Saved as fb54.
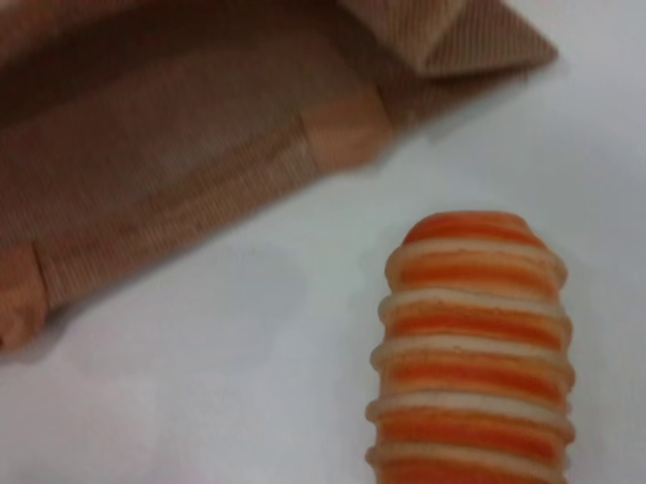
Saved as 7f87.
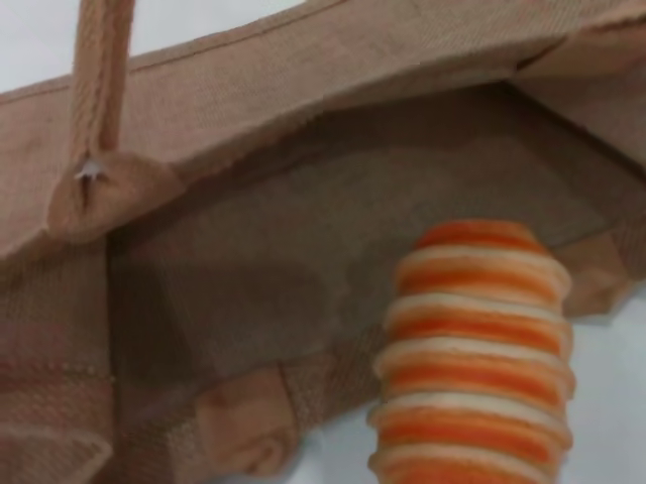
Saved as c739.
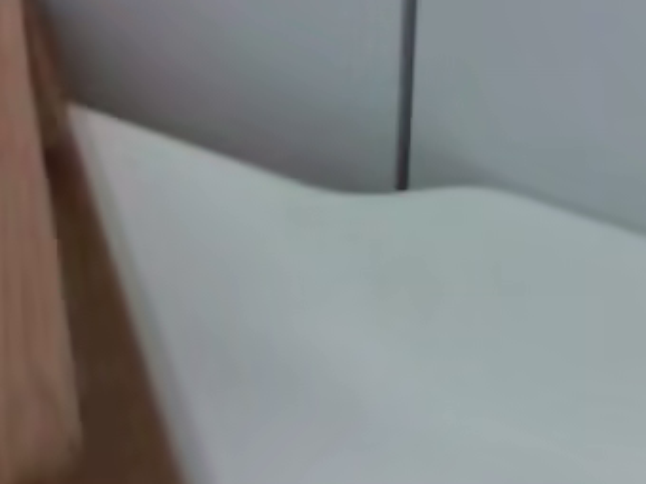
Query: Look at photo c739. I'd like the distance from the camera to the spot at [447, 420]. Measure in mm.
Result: ~304 mm.
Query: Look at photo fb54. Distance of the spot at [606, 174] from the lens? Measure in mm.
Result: ~177 mm.
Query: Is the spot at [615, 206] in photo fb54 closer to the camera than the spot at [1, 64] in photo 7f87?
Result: Yes.
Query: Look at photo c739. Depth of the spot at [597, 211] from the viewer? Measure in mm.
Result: ~345 mm.
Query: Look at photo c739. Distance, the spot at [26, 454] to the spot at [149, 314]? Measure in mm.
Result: ~52 mm.
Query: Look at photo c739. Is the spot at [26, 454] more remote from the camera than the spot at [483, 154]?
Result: No.
